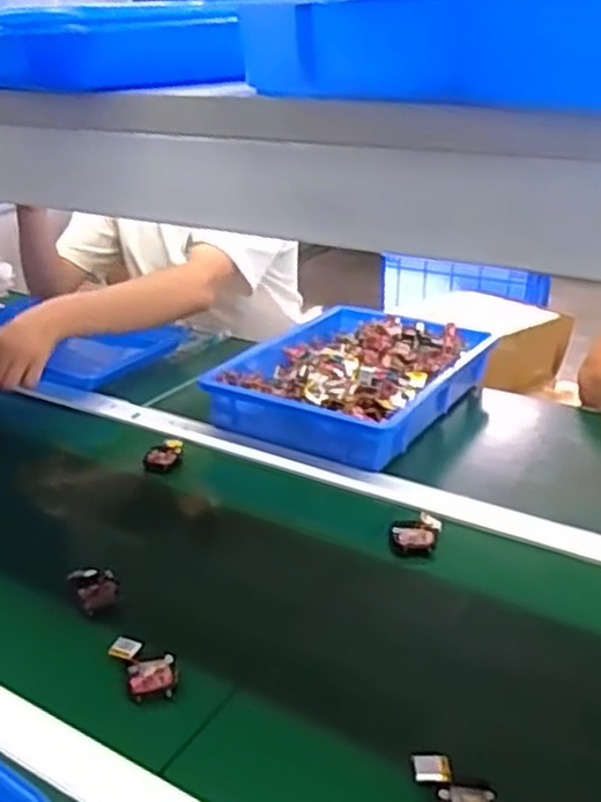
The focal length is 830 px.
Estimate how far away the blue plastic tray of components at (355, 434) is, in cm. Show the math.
Edges: (199, 385), (493, 339)
Physical span ≈ 37.7 cm
Span in the image = √((493 − 199)² + (385 − 339)²) = 298 px
Depth = focal length × physical span / span in the image = 830 × 37.7 / 298 = 105.0 cm
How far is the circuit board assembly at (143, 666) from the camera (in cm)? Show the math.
Edges: (109, 657), (174, 657)
Physical span ≈ 4.9 cm
Span in the image = 174 − 109 = 65 px
Depth = focal length × physical span / span in the image = 830 × 4.9 / 65 = 62.6 cm
